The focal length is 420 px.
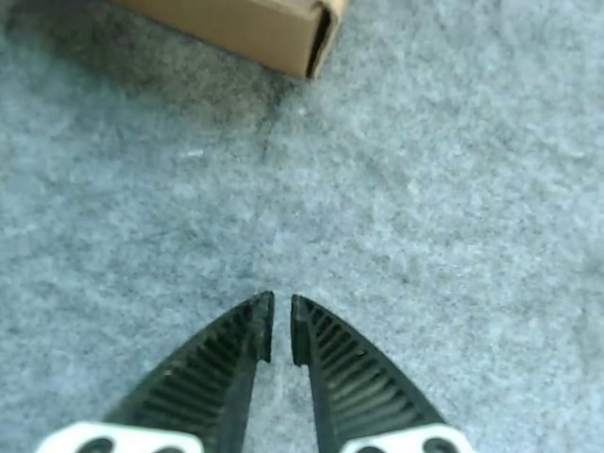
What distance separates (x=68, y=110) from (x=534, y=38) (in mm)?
152

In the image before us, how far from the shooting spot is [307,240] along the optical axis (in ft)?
0.428

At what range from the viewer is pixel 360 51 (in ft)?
0.450

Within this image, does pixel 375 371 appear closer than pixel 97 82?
Yes

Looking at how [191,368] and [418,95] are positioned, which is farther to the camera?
[418,95]

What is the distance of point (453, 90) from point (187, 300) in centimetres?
10.7

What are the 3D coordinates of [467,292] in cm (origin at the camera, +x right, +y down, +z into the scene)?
(4.9, 2.1, 13.4)

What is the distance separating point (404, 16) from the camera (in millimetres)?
140

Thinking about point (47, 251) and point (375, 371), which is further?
point (47, 251)

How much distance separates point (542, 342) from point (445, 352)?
32 mm

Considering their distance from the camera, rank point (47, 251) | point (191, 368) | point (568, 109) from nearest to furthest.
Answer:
1. point (191, 368)
2. point (47, 251)
3. point (568, 109)

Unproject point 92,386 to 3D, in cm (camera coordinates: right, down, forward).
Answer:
(-6.2, 4.5, 12.0)

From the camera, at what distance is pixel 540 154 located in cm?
14.1

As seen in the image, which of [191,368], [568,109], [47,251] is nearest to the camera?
[191,368]

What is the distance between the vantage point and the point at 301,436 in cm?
12.6

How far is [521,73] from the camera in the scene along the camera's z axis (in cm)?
14.3

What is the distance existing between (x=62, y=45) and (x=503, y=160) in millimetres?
142

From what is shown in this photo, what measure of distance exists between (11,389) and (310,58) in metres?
0.125

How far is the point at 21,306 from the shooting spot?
0.120 metres

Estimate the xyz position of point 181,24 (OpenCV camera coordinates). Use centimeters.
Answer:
(-3.8, -6.0, 12.7)

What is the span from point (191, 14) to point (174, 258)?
0.070 metres

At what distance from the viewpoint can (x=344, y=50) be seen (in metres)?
0.137

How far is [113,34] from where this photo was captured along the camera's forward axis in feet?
0.426
